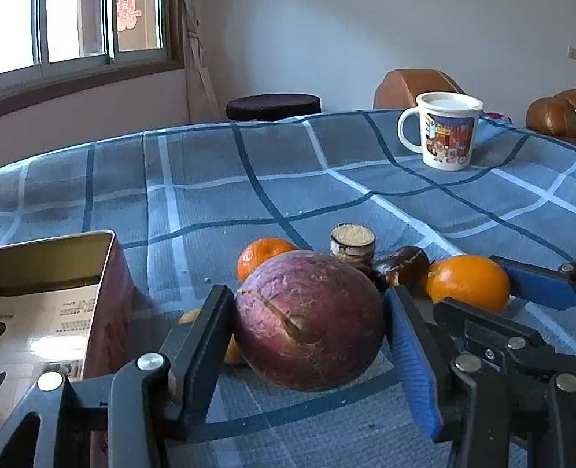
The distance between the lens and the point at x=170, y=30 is 204.7cm.
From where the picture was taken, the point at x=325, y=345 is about 9.5cm away.
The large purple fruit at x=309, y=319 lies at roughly 9.6cm from the camera.
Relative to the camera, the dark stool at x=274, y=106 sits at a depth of 205.4cm.
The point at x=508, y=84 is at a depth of 210.2cm.
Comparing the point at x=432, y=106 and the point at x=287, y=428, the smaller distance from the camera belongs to the point at x=287, y=428.
